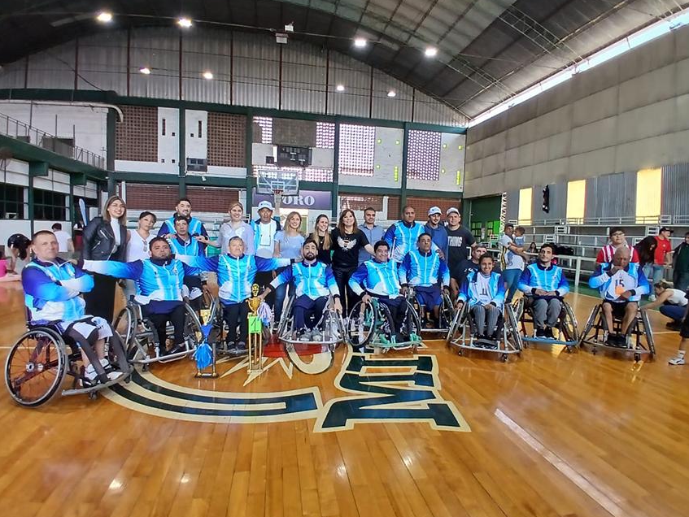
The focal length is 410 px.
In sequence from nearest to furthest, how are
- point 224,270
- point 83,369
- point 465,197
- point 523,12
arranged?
point 83,369, point 224,270, point 523,12, point 465,197

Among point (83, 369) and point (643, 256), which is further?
point (643, 256)

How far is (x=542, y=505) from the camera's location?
65.0 inches

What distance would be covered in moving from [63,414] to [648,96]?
12.9m

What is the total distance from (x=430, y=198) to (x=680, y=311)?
586 inches

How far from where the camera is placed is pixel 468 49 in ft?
46.2

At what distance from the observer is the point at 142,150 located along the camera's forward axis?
1627cm

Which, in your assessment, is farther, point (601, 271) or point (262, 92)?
point (262, 92)

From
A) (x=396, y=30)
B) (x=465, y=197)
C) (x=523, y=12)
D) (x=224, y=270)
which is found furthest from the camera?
(x=465, y=197)

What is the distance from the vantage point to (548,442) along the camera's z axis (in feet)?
7.11

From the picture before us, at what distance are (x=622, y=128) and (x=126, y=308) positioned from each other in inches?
491

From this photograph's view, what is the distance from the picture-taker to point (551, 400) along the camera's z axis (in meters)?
2.76

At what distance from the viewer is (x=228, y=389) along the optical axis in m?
2.86

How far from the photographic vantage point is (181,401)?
2.65 m

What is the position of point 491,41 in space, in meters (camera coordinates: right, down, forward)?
(4.69, -6.90, 13.14)

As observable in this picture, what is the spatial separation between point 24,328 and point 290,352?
10.5 ft

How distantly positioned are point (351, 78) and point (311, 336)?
16.4 m

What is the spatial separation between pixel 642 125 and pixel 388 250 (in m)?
10.0

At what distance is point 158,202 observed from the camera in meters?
16.5

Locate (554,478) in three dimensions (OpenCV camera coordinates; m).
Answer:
(0.95, 1.00, 1.84)

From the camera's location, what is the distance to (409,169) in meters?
18.4

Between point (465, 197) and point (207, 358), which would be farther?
point (465, 197)

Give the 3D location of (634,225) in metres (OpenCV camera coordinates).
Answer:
(7.35, -0.83, 10.36)
